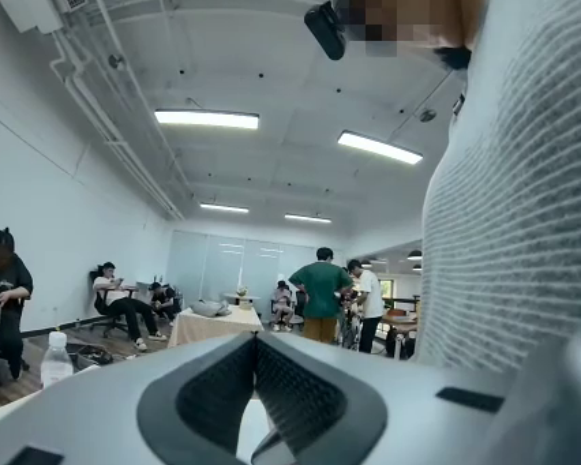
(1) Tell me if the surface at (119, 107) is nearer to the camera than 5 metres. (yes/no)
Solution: yes
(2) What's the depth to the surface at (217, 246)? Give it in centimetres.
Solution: 528.7 centimetres
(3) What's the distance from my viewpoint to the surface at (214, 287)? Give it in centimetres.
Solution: 509.5 centimetres
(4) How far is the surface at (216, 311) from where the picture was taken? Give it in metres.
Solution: 1.798 metres
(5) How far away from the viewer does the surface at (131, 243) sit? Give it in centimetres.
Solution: 342.3 centimetres
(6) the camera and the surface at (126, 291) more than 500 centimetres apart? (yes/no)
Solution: no
